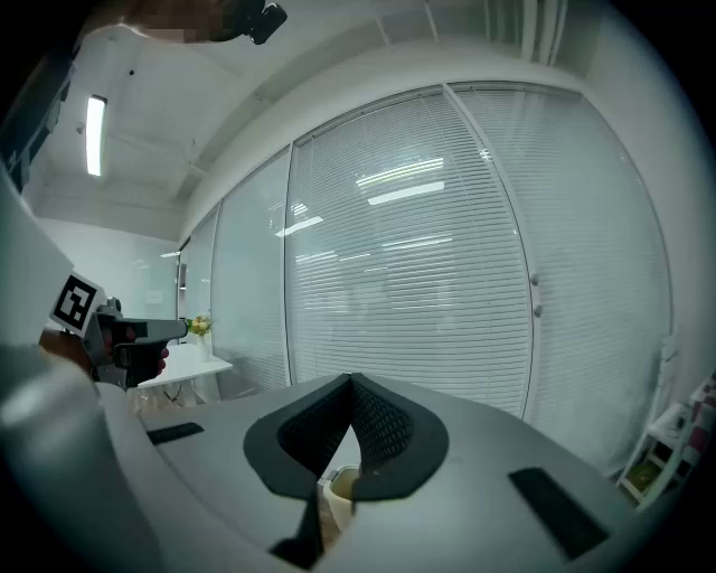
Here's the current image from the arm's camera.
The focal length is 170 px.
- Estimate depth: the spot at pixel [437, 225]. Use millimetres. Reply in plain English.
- The camera is 441mm from the spot at pixel [437, 225].
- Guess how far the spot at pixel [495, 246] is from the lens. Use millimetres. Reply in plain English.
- 371mm from the camera.
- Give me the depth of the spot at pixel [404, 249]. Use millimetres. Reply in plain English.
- 483mm.
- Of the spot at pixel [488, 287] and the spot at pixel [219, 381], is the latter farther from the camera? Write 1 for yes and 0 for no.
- 1
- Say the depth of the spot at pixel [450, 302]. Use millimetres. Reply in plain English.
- About 426mm.
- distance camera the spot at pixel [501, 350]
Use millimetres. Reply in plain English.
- The depth is 365mm.
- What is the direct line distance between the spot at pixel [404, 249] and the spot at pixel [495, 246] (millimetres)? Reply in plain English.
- Approximately 252mm.
